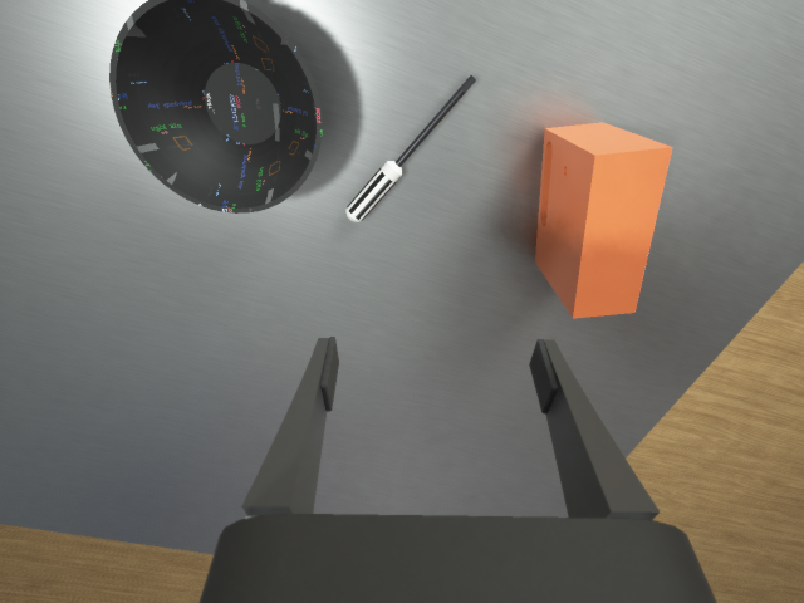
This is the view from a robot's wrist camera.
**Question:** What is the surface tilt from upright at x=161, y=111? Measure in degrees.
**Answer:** 35°

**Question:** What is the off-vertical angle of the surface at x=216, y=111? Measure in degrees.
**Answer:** 90°

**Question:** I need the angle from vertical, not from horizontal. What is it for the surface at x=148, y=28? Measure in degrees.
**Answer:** 26°

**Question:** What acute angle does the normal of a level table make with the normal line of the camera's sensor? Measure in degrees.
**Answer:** 31°

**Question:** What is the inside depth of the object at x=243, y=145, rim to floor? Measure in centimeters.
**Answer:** 4.5cm

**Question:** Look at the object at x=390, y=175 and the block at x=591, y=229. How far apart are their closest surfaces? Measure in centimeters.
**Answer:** 6.0cm

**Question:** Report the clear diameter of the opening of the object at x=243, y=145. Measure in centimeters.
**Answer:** 11.0cm

